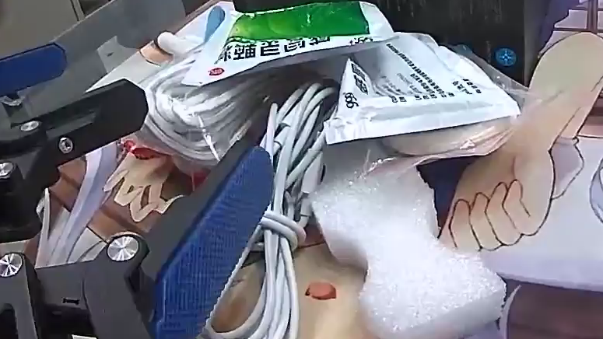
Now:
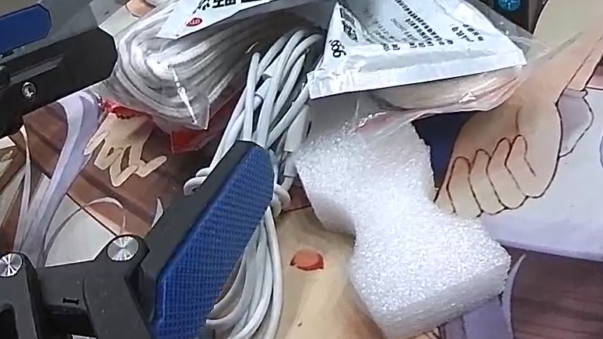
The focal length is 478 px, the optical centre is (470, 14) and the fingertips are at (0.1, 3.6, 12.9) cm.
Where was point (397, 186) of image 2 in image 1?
[405, 223]
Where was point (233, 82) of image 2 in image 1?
[253, 128]
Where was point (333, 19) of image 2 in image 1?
[345, 73]
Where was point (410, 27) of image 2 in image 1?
[415, 81]
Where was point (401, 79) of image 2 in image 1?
[408, 128]
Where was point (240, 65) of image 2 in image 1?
[258, 113]
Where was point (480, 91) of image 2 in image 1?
[479, 138]
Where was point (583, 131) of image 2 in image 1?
[574, 175]
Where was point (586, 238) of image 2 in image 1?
[576, 270]
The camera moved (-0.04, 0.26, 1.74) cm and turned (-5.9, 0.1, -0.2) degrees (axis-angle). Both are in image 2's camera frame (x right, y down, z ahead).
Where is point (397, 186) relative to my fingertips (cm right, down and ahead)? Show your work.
In image 1: (405, 223)
Lens distortion: too large to triangulate
Depth: about 12.6 cm
Right of the camera: about -2.0 cm
Down from the camera: about 4.8 cm
Offset = (right, down, depth) - fingertips = (-2.0, 4.8, 12.6) - (0.1, 3.6, 12.9) = (-2.1, 1.2, -0.3) cm
Between the fingers? maybe
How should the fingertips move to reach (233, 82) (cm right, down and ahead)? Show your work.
In image 1: (253, 128)
Lens distortion: noticeable, but triangulation still works here
With the camera's turn undone = (253, 128) rotated by (5.9, -0.1, 0.2) degrees = (256, 76)
Parallax in x = 256 - 233 = 23 px
Pixels from centre = 256 - 470 = -214 px
Depth = (focal length * move right - pixels from centre * move ahead) / parallax = (478 * (-0.04) - (-214) * 1.74) / 23 = (-19.12 - (-372.36)) / 23 = 353.24 / 23 = 15.4 cm
Right of the camera: about -8.5 cm
Down from the camera: about 2.4 cm
Offset = (right, down, depth) - fingertips = (-8.5, 2.4, 15.4) - (0.1, 3.6, 12.9) = (-8.6, -1.2, 2.5) cm
Between the fingers? no
